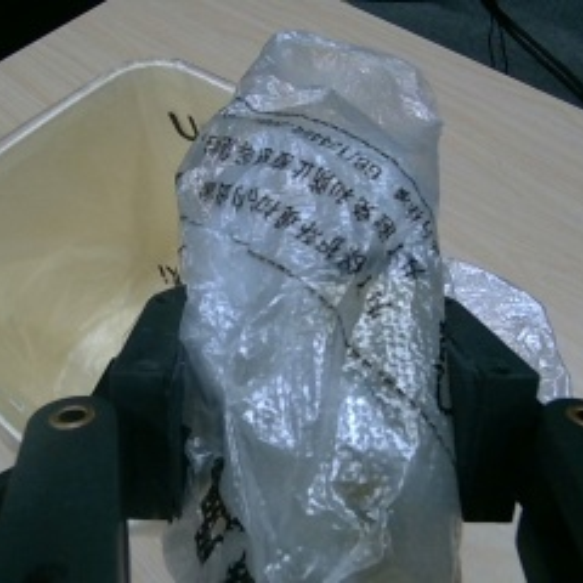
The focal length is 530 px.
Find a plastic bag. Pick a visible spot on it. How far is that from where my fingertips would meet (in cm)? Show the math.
Where the fingertips would meet: pixel (293, 322), depth ≈ 11.2 cm
Plastic bag: pixel (321, 501), depth ≈ 6.8 cm
Ahead = object depth − fingertip depth = 6.8 − 11.2 = -4.4 cm
Right of the fingertips ≈ 0.0 cm
Down from the fingertips ≈ 2.1 cm
Straight-line distance = √(ahead² + right² + down²) = √((-4.4)² + 0.0² + 2.1²) = 4.9 cm
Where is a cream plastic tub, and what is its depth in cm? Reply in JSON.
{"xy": [23, 263], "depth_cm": 25.4}
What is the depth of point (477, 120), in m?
0.43
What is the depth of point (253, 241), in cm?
8.2
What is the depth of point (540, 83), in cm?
146.7
